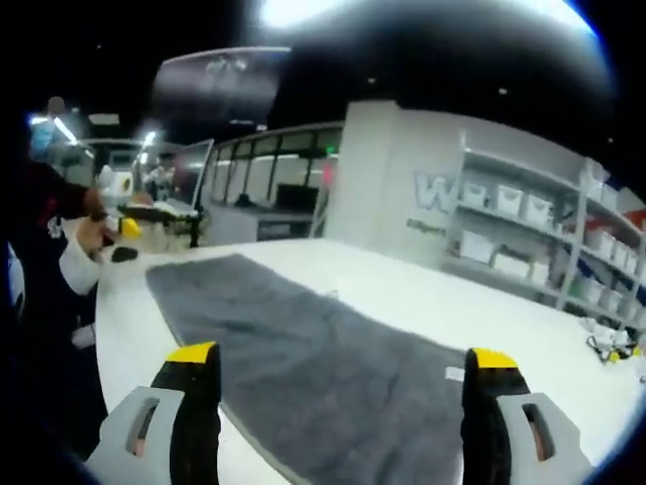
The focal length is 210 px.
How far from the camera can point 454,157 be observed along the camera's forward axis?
2531 mm

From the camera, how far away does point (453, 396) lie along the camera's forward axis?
0.223 metres

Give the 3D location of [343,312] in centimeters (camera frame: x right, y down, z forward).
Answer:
(1.5, 12.8, 44.0)

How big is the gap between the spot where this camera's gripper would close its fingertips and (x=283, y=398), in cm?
15.2

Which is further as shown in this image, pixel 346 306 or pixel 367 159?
pixel 367 159

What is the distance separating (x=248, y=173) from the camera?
183.76 inches

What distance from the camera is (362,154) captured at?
2944mm

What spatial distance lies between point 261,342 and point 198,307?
0.151 meters

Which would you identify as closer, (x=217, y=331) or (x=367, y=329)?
(x=217, y=331)

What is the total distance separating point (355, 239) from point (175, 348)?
10.199ft

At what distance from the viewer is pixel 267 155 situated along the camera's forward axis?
4370mm

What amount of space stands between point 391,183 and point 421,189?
45.3 cm

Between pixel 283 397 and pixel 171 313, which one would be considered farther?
pixel 171 313

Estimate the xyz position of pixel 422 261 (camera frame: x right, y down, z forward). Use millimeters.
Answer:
(1275, 136, 3004)

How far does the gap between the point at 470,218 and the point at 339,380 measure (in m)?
3.046

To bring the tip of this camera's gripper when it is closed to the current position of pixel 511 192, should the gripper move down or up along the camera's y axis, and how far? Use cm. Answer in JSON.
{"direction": "up", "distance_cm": 69.7}

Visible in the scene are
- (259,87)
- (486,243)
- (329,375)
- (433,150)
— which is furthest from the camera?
(433,150)

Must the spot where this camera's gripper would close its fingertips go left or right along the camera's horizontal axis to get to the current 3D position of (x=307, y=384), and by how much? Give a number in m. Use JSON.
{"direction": "left", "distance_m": 0.048}

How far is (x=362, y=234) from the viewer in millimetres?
3201

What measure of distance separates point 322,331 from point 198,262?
431 mm

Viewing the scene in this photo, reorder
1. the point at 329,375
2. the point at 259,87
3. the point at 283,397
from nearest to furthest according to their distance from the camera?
the point at 283,397 → the point at 329,375 → the point at 259,87

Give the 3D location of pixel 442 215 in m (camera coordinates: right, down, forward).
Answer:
(1.515, -0.518, 2.767)

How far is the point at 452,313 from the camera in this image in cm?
52.3

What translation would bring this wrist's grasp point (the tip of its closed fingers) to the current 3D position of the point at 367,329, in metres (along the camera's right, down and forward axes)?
(0.049, 0.094, 0.261)

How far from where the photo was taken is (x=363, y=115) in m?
2.792

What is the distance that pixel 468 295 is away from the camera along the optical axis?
70.0cm

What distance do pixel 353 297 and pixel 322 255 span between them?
399 millimetres
